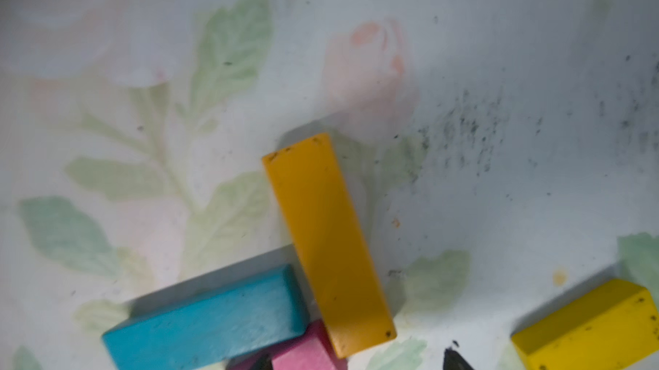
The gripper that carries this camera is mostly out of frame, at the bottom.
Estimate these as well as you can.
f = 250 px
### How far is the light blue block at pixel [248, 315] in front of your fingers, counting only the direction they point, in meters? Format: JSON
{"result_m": 0.018}

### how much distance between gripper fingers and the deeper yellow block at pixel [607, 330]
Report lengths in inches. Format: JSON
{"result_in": 4.6}

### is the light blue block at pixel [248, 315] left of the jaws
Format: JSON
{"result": true}

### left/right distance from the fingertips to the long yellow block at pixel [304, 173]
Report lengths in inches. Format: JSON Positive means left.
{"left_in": 0.8}

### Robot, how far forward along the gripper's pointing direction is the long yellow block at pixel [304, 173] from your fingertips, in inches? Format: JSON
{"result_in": 1.4}

